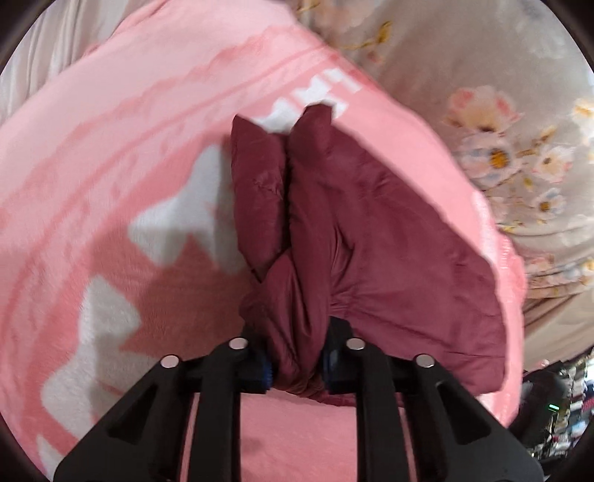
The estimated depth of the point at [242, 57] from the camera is 25.7 cm.
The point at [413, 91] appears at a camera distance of 41.5 cm.
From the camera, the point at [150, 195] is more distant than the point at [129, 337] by 4.3 cm.
